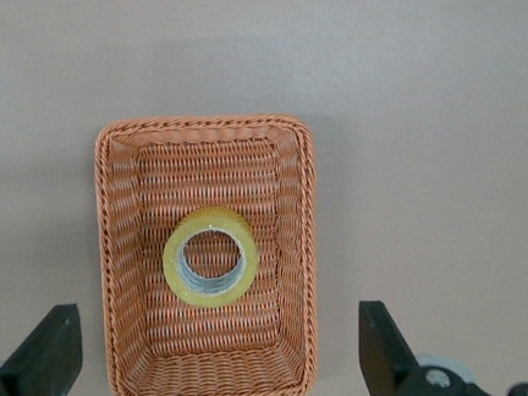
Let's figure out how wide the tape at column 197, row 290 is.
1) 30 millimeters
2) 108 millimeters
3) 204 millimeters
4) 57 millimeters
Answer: 2
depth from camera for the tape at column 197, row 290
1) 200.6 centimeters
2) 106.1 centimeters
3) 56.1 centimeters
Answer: 3
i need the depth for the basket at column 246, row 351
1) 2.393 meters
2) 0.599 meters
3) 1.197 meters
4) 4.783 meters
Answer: 2
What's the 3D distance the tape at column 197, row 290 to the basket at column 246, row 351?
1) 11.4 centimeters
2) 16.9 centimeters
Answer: 1
